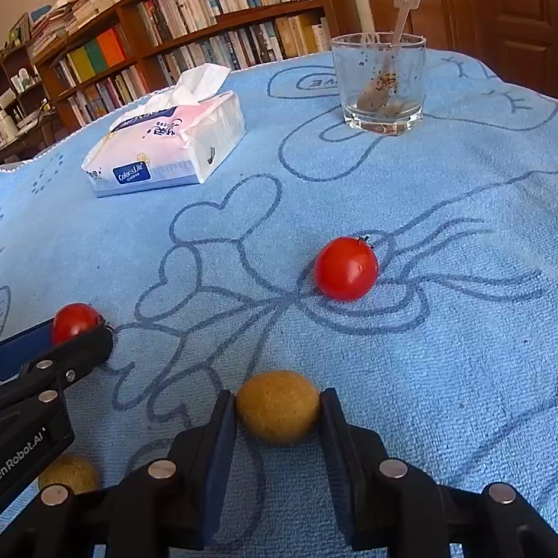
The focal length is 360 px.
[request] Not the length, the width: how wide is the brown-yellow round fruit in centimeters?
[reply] 2.7 cm
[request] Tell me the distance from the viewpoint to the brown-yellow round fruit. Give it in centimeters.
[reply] 11.0 cm
